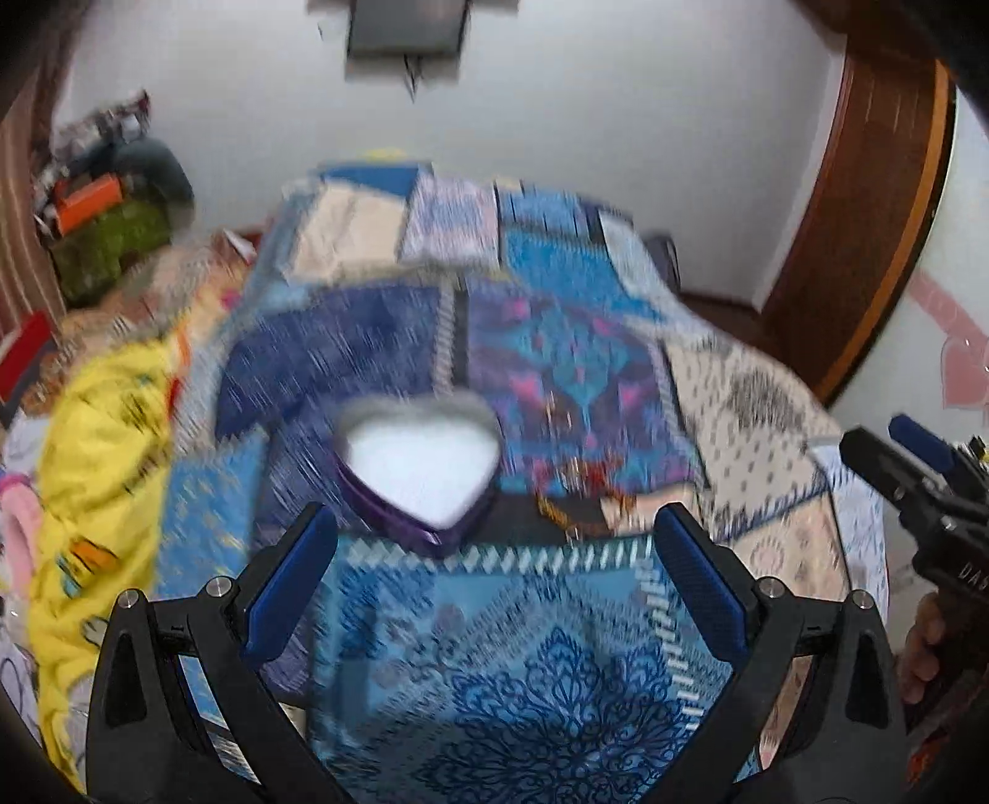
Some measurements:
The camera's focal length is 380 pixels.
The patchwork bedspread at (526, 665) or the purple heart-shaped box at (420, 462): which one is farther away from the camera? That would be the purple heart-shaped box.
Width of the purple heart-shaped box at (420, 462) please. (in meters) My estimate is 0.086 m.
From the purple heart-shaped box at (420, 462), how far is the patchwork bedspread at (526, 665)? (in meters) Close to 0.123 m.
